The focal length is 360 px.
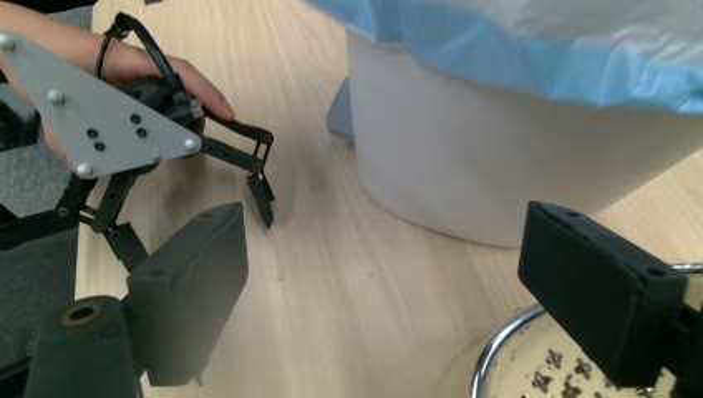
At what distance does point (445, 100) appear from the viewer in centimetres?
16.2

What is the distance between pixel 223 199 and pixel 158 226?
2.15 inches

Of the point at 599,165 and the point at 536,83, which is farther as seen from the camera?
the point at 599,165

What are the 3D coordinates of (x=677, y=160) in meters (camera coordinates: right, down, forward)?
(0.159, -0.019, 0.174)

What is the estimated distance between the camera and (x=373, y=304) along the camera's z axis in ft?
0.85

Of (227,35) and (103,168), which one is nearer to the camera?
(103,168)

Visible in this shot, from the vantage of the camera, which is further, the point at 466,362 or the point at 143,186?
the point at 143,186

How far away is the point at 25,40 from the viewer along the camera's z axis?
0.530 ft

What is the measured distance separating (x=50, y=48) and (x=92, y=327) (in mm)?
245

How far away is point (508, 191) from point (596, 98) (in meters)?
0.11

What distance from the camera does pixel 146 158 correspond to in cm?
19.0

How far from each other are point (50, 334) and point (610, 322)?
0.10 m

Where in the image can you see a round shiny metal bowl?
(498, 352)

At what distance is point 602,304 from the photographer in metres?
0.07

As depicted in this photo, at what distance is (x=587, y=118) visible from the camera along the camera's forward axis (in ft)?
0.48

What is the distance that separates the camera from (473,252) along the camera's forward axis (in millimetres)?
276

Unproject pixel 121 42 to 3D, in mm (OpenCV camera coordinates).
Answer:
(-145, -99, 227)

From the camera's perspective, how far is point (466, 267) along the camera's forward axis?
0.27 meters
